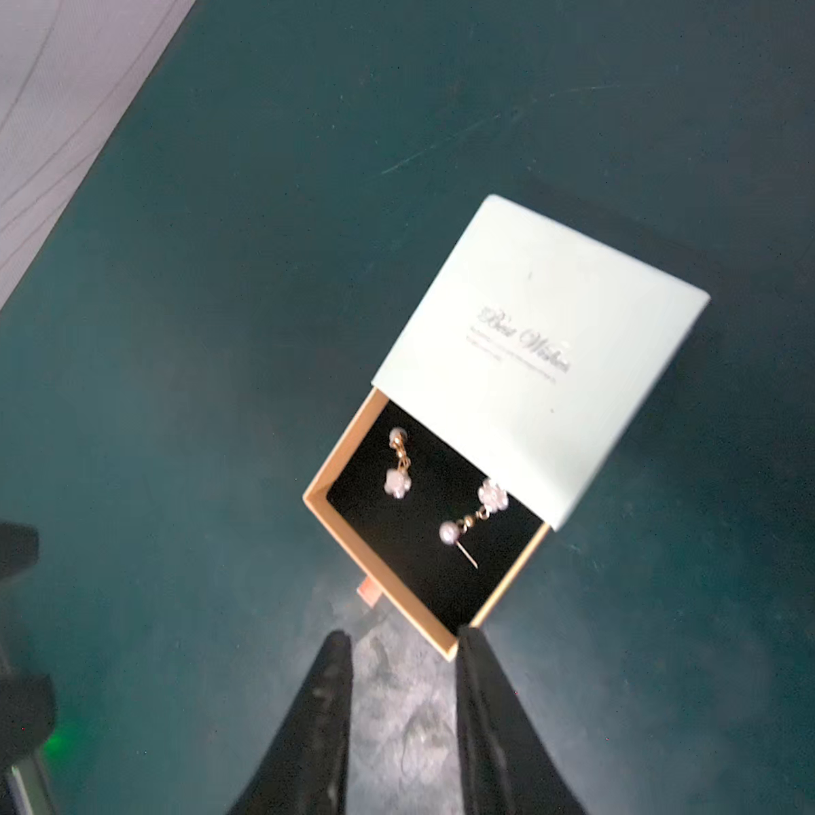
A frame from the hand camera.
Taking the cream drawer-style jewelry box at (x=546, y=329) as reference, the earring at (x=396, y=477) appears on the left side in the photo.
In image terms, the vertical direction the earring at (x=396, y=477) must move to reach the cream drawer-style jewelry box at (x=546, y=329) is up.
